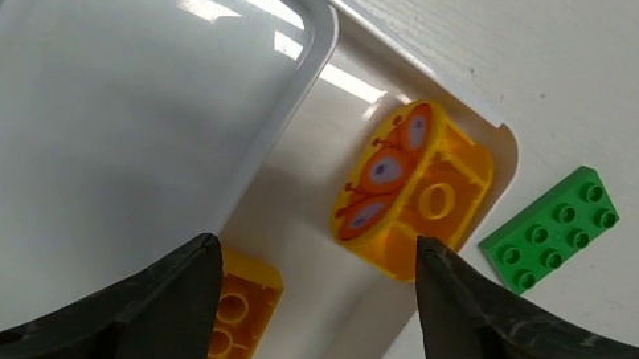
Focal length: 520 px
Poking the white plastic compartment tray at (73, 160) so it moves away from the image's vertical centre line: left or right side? right
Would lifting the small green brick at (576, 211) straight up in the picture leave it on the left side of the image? no
